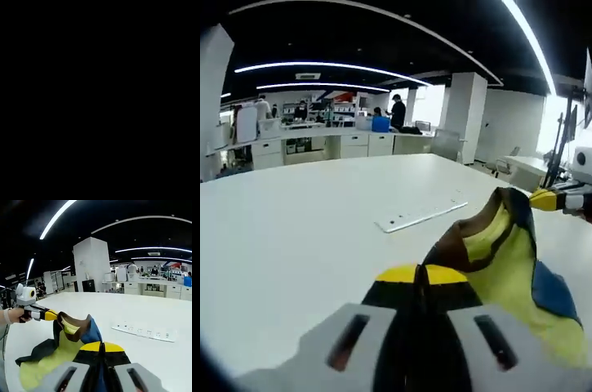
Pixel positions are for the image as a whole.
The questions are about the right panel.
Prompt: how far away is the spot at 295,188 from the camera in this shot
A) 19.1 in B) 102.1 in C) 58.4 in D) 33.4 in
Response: A

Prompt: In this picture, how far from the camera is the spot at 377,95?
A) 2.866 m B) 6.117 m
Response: B

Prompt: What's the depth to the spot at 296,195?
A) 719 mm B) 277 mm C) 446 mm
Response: C

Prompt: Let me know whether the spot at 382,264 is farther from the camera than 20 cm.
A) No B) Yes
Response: B

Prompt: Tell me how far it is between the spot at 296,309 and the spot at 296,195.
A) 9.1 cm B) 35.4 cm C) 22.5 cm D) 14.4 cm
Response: B

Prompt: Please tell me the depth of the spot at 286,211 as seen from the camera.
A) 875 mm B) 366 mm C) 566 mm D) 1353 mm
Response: B

